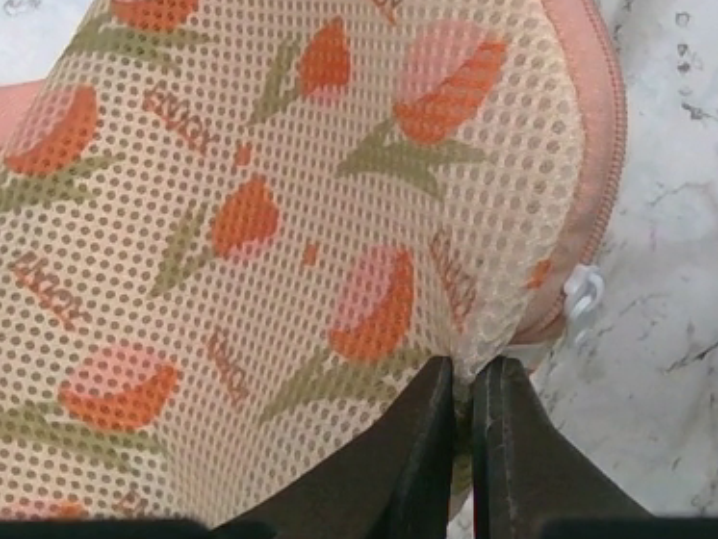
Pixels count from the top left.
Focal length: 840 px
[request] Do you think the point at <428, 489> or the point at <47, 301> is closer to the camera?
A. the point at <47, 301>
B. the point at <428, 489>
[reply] B
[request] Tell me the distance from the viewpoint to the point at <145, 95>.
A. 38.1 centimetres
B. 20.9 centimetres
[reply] B
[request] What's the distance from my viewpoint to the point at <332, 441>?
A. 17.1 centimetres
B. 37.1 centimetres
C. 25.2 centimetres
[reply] A
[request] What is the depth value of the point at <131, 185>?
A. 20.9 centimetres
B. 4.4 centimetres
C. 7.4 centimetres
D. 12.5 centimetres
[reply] A
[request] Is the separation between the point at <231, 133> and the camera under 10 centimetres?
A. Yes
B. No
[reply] B
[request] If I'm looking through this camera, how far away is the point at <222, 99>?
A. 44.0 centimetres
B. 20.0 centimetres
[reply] B
